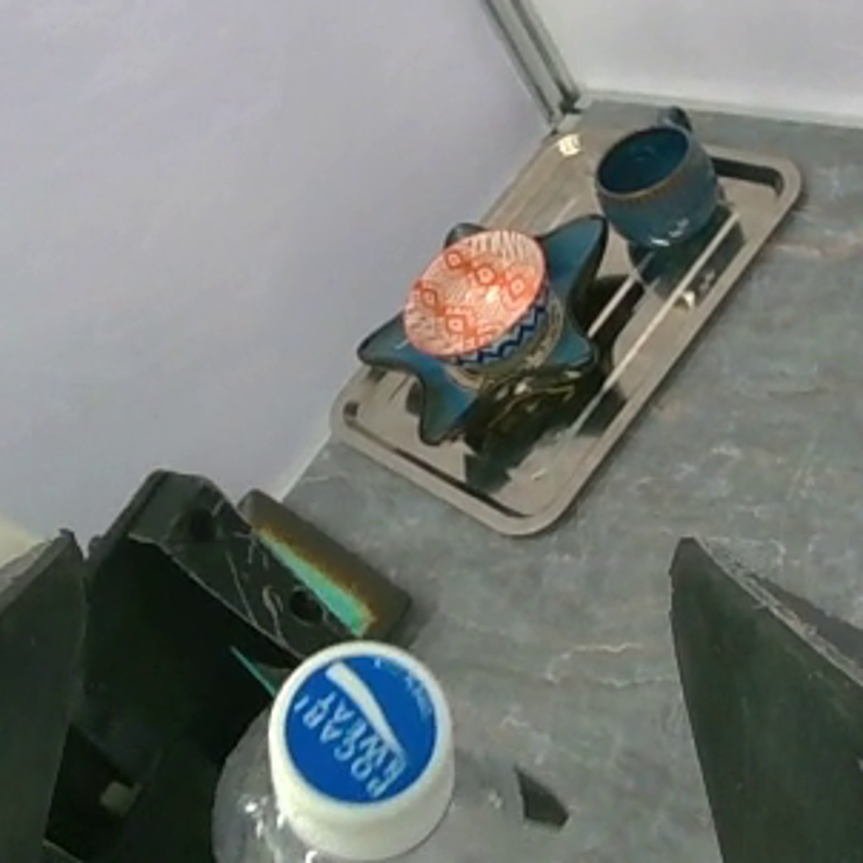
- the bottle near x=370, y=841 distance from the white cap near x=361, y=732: 2 cm
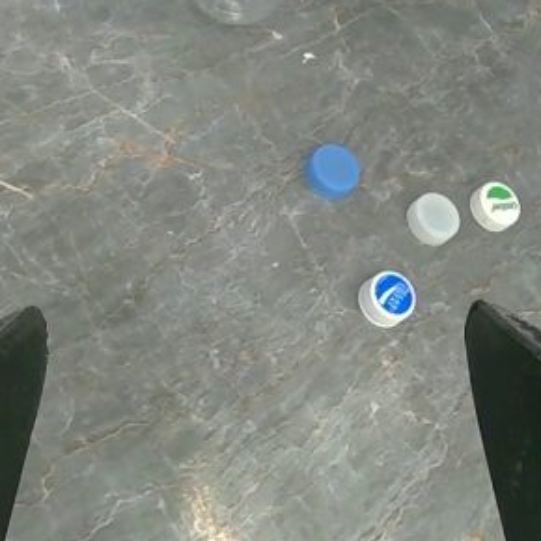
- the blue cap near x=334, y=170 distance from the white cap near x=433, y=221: 7 cm
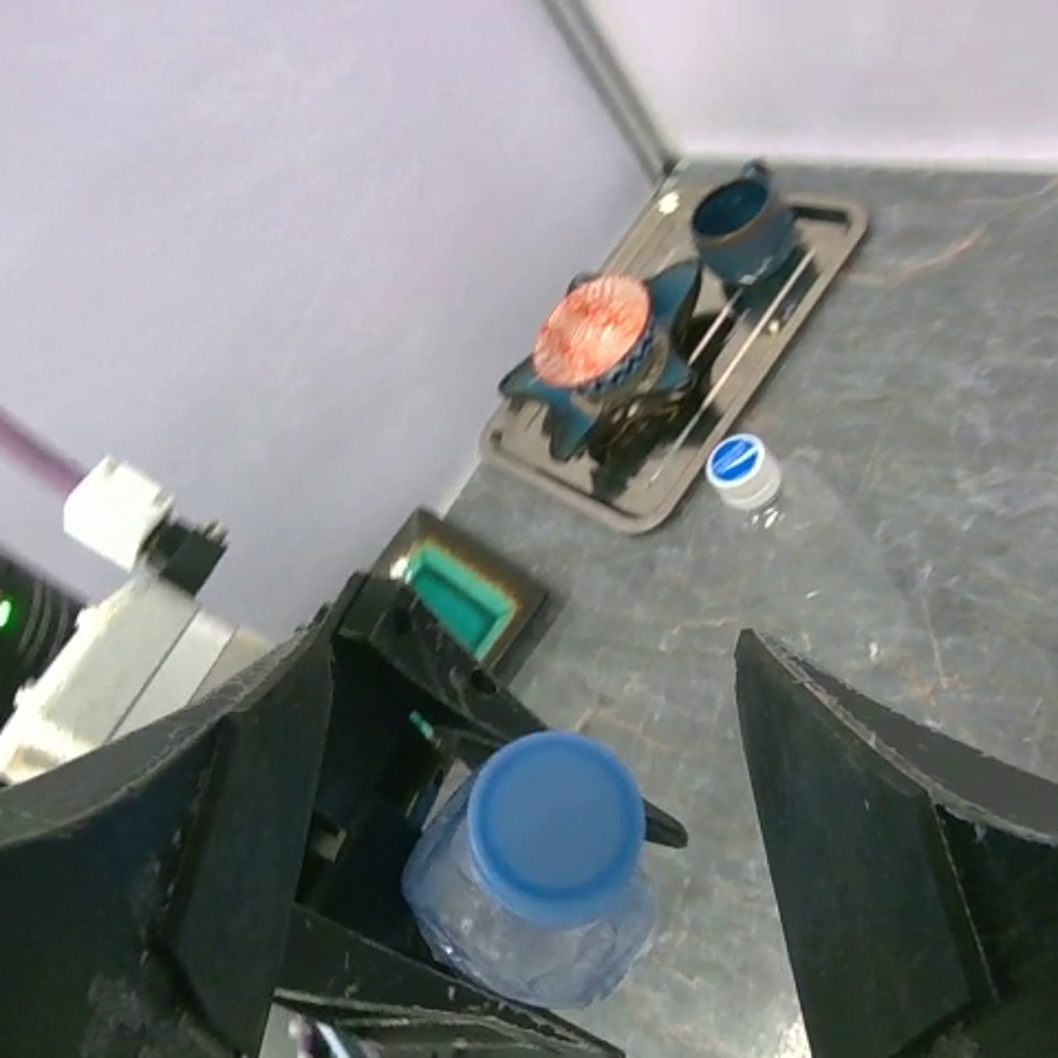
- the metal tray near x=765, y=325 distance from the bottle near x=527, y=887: 66 cm
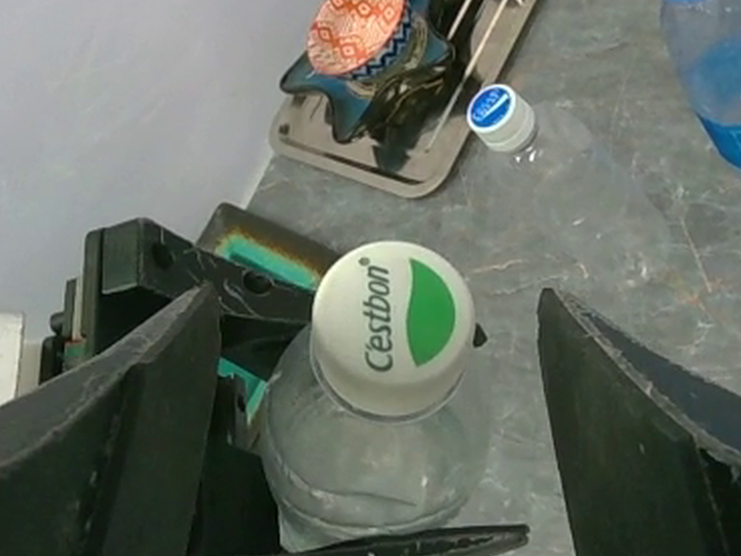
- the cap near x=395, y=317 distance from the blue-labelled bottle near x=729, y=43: 32 cm
